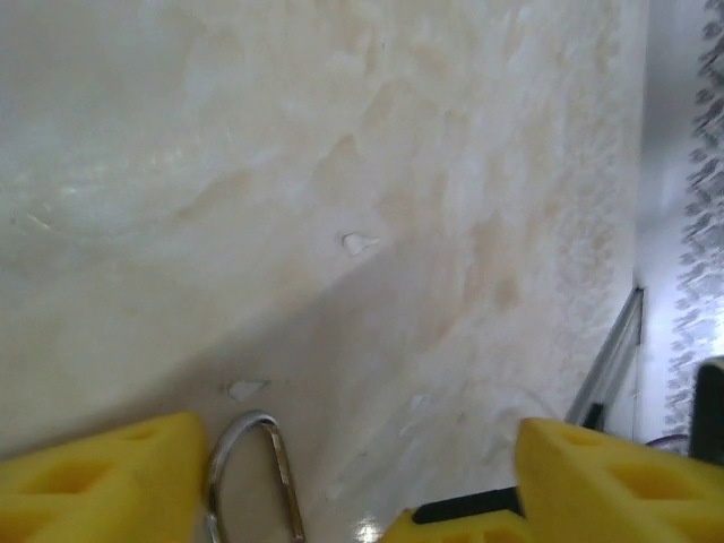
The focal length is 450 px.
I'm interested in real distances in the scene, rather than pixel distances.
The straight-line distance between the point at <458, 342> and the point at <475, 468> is 76 millimeters.
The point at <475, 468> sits 221 millimeters from the camera.
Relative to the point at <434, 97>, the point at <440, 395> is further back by 28 millimeters.
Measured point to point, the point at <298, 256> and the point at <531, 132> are 165 millimeters apart.
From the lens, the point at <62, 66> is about 72 millimeters away.
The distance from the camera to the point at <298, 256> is 116 millimeters.
